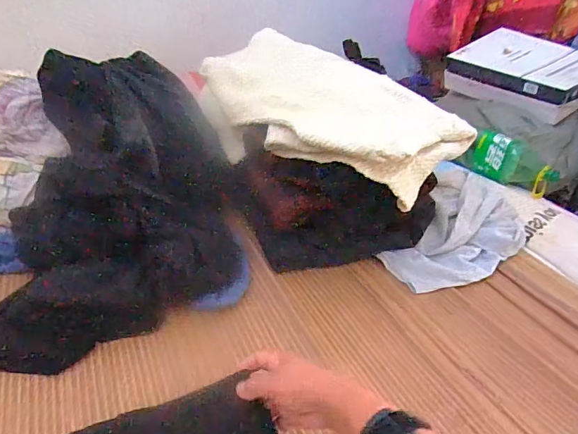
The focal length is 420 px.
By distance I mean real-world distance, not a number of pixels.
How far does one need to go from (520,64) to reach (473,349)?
75.4 cm

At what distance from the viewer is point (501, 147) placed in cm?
94.3

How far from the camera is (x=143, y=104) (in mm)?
713

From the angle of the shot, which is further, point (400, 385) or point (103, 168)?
point (103, 168)

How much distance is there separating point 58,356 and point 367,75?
641 millimetres

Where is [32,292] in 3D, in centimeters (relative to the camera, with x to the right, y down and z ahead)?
(-36.2, 10.7, 60.1)

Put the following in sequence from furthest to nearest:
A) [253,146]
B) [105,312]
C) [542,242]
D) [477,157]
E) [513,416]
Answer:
[477,157] > [542,242] > [253,146] > [105,312] > [513,416]

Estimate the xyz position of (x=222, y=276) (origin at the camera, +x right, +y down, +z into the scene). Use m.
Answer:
(-0.104, 0.093, 0.662)

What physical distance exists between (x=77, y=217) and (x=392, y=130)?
1.615 feet

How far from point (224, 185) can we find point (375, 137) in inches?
10.57

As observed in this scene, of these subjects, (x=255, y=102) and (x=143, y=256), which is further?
(x=255, y=102)

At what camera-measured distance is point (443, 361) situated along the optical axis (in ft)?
1.959

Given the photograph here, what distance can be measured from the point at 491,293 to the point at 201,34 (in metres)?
1.460

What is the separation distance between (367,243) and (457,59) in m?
0.672

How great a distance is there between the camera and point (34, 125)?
739mm

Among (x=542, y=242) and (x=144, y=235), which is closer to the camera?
(x=144, y=235)

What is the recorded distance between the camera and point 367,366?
0.583 metres

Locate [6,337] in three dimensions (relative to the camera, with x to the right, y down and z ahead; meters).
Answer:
(-0.371, 0.158, 0.559)

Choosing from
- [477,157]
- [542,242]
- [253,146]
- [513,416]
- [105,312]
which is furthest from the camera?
[477,157]

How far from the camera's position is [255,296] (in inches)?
26.14

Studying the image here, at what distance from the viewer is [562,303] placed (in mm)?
691

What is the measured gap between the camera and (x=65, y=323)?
1.888 feet

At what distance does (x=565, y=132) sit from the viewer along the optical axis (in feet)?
3.123
